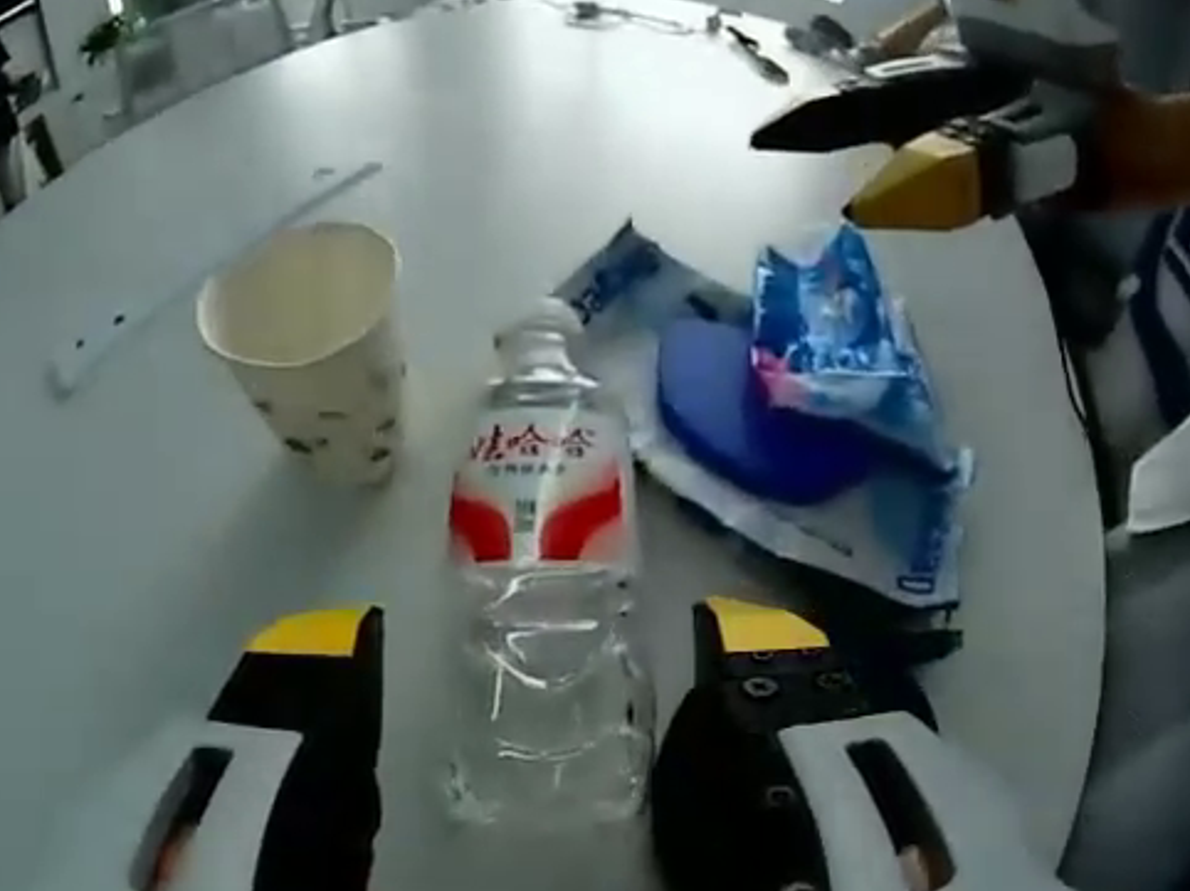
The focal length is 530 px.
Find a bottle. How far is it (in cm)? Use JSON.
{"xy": [541, 596], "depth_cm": 11.6}
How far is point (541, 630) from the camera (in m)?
0.11
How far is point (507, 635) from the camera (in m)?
0.11
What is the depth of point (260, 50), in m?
1.39
